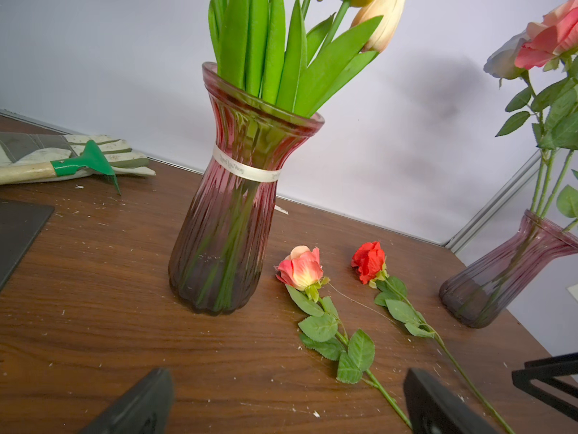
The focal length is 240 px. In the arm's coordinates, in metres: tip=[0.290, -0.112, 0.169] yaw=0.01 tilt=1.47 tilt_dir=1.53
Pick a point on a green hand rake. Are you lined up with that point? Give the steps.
Green hand rake: at (85, 161)
Spot straight below the gripper: below the picture
Error right in the picture ≈ -0.242 m
Error up in the picture ≈ 0.271 m
Picture right, in the arm's axes = (cos(yaw), sin(yaw)) = (cos(0.01), sin(0.01)) = (1.000, 0.010)
Picture up, in the arm's axes = (-sin(yaw), cos(yaw)) = (-0.010, 1.000)
Move = error right * picture right + error up * picture up = -0.242 * (1.000, 0.010) + 0.271 * (-0.010, 1.000) = (-0.245, 0.269) m
New position = tip + move = (0.290, -0.112) + (-0.245, 0.269) = (0.045, 0.157) m
Length of the move = sqrt((-0.245)^2 + 0.269^2) = 0.364 m
Lined up (within 0.02 m)? 0.364 >= 0.02, so no
